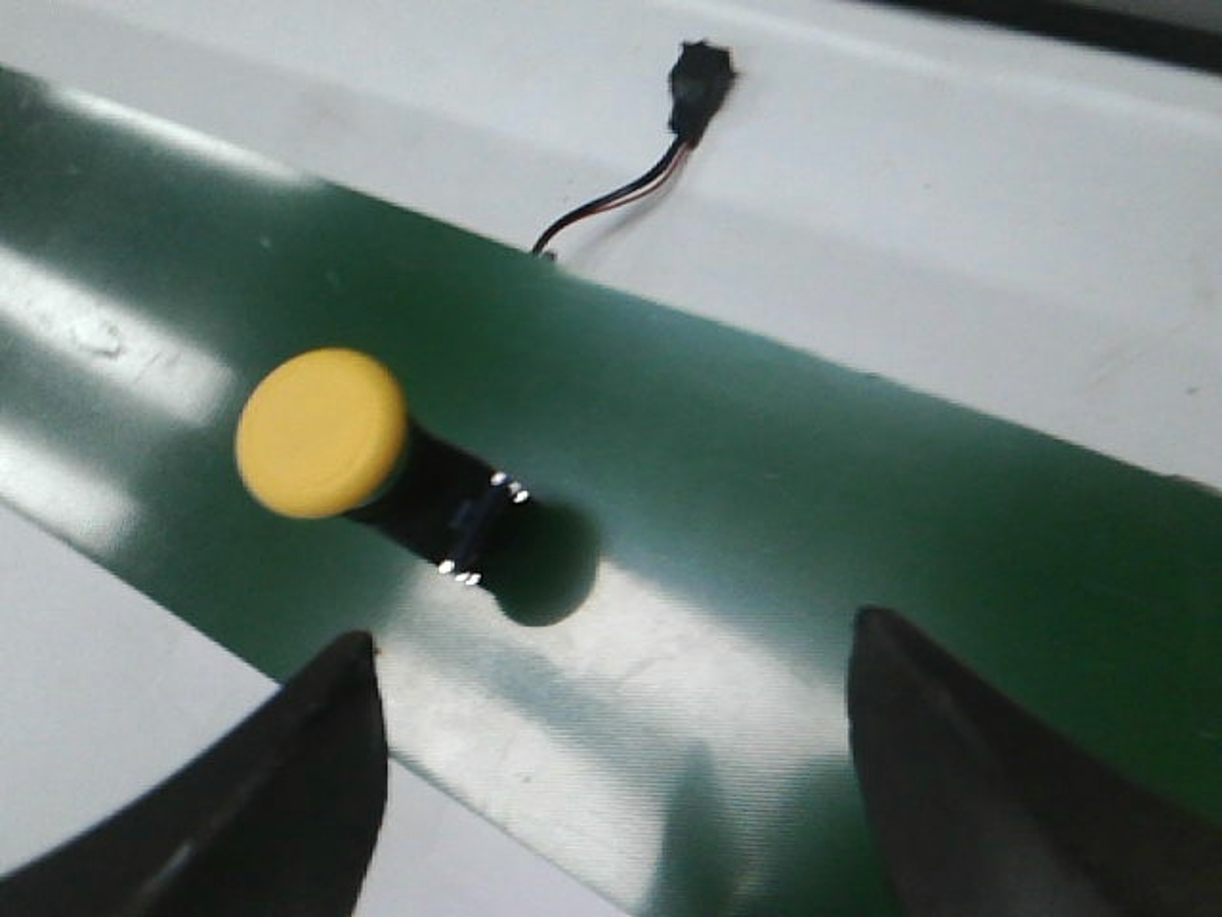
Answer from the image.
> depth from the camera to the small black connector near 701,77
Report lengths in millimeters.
360mm
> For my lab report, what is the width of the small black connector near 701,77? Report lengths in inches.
0.8in
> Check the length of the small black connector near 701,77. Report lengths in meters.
0.034m
